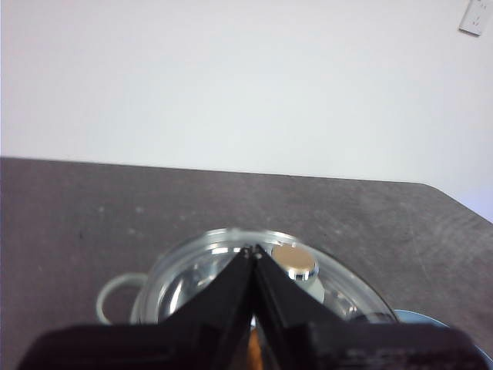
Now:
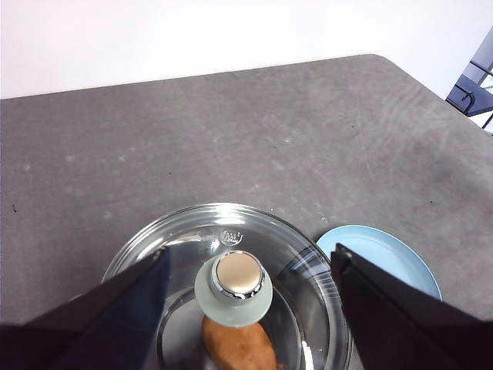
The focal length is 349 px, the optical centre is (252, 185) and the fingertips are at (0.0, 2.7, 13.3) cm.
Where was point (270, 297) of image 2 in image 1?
[321, 297]
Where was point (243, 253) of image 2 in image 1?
[297, 249]
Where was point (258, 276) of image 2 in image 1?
[309, 266]
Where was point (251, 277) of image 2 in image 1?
[304, 265]
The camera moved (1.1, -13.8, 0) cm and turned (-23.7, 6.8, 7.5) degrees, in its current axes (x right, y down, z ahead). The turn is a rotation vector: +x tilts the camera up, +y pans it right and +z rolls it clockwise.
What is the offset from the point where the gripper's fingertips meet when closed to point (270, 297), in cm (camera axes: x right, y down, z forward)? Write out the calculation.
Match in image 1: (321, 297)
Lens distortion: small
Corrected for the turn = (321, 297) rotated by (23.7, -6.8, -7.5) degrees = (280, 142)
Shift in y = 142 - 297 = -155 px
Pixels from centre = 142 - 185 = -43 px
Depth = (focal length · move down - pixels from centre · move ahead) / shift = (349 · (-13.8) - (-43) · 0) / (-155) = (-4816.2 - 0) / (-155) = -4816.2 / (-155) = 31.1 cm
Right of the camera = (x - centre x) · depth / focal length = (270 - 252) · 31.1 / 349 = 1.6 cm
Down from the camera = (y - centre y) · depth / focal length = (297 - 185) · 31.1 / 349 = 10.0 cm
From the fingertips = (right, down, depth) - fingertips = (1.6, 10.0, 31.1) - (0.0, 2.7, 13.3) = (1.6, 7.3, 17.8) cm
Would closing now pinch that exact spot? no
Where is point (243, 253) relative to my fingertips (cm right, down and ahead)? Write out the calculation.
Match in image 1: (297, 249)
Lens distortion: small
Corrected for the turn = (297, 249) rotated by (23.7, -6.8, -7.5) degrees = (254, 99)
Shift in y = 99 - 253 = -154 px
Pixels from centre = 99 - 185 = -86 px
Depth = (focal length · move down - pixels from centre · move ahead) / shift = (349 · (-13.8) - (-86) · 0) / (-154) = (-4816.2 - 0) / (-154) = -4816.2 / (-154) = 31.3 cm
Right of the camera = (x - centre x) · depth / focal length = (243 - 252) · 31.3 / 349 = -0.8 cm
Down from the camera = (y - centre y) · depth / focal length = (253 - 185) · 31.3 / 349 = 6.1 cm
From the fingertips = (right, down, depth) - fingertips = (-0.8, 6.1, 31.3) - (0.0, 2.7, 13.3) = (-0.8, 3.4, 18.0) cm
Would closing now pinch that exact spot? no
